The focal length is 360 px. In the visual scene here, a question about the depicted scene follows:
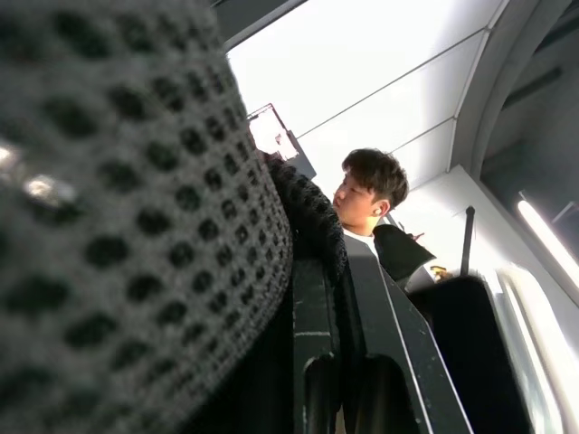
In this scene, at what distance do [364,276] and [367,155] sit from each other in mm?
922

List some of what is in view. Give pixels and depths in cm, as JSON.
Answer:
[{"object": "person", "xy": [375, 203], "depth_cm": 95.3}]

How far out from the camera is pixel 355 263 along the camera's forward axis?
0.073m

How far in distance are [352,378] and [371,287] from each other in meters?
0.017

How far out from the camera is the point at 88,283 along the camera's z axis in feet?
0.161

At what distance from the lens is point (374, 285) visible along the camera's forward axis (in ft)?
0.227

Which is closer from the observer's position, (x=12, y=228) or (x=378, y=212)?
(x=12, y=228)

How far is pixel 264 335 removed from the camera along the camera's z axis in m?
0.063

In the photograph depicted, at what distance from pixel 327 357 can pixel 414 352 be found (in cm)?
1.5

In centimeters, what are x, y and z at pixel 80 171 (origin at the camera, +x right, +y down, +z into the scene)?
(-2.9, -0.7, 4.9)

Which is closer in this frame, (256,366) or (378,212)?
(256,366)

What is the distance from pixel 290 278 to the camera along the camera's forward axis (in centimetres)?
6.8

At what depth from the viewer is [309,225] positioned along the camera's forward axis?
7.6 cm

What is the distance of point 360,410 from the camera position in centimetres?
6.2

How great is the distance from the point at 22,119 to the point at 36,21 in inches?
0.51

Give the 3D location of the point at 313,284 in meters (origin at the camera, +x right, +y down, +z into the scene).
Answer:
(0.004, 0.013, 0.068)

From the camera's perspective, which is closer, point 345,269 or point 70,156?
point 70,156

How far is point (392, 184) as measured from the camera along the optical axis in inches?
37.31
